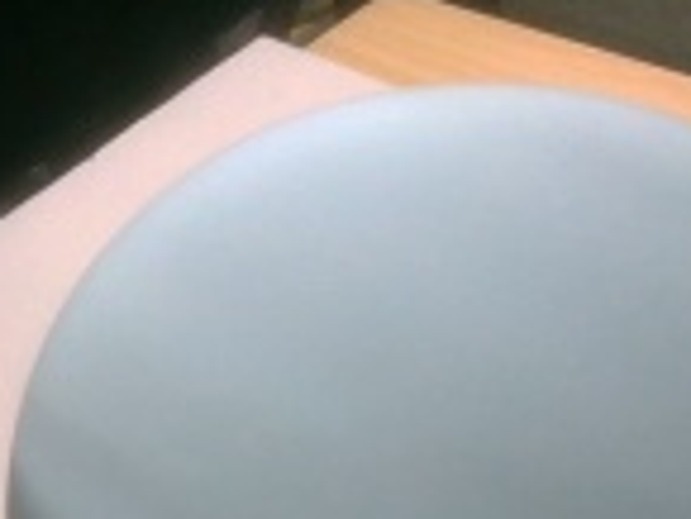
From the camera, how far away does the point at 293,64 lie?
55.0 cm

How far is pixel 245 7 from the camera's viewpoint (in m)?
1.514

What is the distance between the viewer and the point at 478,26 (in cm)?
58.2

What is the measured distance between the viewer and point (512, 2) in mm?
1830

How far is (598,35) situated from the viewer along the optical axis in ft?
5.615

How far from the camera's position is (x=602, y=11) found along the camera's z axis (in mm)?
1758

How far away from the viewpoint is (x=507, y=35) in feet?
1.866
